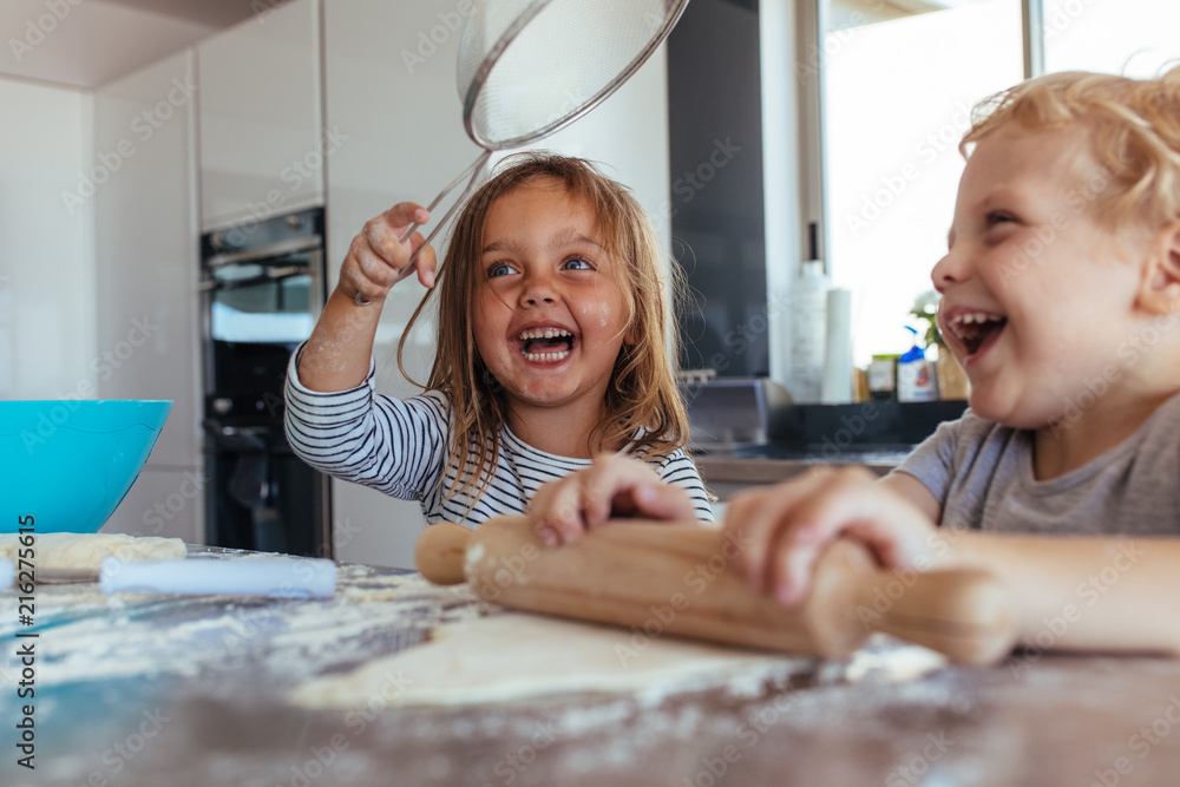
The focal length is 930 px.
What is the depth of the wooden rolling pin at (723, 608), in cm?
43.2
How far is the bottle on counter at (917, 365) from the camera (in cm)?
203.3
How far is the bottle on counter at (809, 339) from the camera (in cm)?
222.3
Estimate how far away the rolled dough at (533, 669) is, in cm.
40.4
